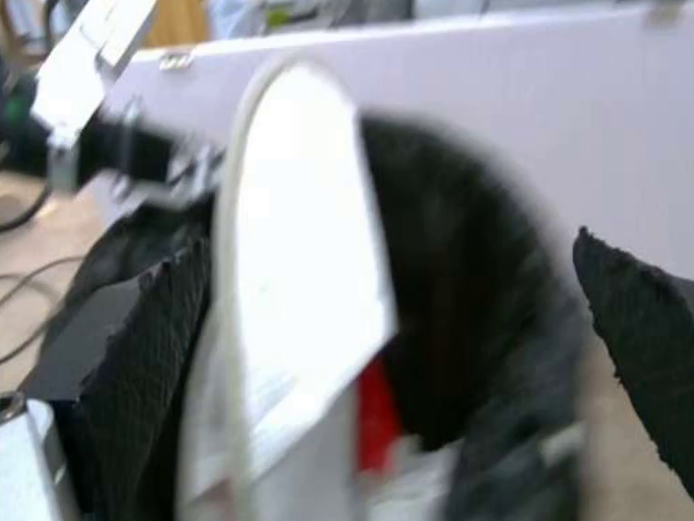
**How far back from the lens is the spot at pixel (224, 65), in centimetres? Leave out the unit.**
69.3

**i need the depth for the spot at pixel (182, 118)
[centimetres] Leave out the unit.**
73.6

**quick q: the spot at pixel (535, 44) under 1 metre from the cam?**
yep

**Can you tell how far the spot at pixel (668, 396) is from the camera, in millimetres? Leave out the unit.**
91

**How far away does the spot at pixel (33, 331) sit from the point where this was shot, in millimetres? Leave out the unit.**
916

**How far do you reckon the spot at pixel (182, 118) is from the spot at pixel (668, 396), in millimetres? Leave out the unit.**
751

